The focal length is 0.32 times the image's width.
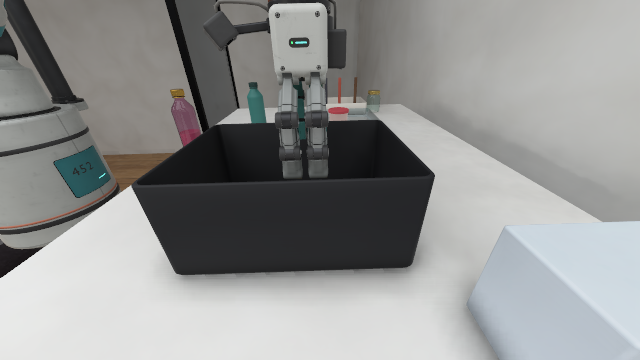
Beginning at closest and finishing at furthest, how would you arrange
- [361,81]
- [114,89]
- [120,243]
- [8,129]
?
[120,243]
[8,129]
[361,81]
[114,89]

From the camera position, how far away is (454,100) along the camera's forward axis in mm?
870

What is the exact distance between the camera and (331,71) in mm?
2904

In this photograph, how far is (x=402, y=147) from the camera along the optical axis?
294mm

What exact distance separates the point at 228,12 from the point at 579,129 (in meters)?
3.215

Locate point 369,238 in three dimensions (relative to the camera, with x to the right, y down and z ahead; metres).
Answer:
(0.055, 0.065, 0.251)

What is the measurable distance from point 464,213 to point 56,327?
0.535m

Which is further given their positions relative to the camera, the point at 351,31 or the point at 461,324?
the point at 351,31

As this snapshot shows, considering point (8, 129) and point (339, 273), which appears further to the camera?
point (8, 129)

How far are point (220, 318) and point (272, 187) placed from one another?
0.148m

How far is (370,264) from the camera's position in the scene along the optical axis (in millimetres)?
272

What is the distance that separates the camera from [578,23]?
0.454 meters

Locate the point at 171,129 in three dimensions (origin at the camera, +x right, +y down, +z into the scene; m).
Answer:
(-2.137, -0.727, 3.230)

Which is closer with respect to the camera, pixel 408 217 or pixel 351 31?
pixel 408 217

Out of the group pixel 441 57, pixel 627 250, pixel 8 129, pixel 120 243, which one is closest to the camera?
pixel 627 250

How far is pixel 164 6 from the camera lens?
2.543 metres

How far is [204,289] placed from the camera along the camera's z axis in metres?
0.261

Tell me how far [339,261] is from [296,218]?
0.082 metres

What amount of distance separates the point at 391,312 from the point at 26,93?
36.86 inches

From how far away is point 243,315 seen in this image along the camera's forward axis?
23.4 cm

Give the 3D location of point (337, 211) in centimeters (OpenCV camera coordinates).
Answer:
(1.8, 3.2, 23.1)

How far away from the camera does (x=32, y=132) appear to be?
21.69 inches

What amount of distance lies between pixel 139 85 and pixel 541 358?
399.1 cm
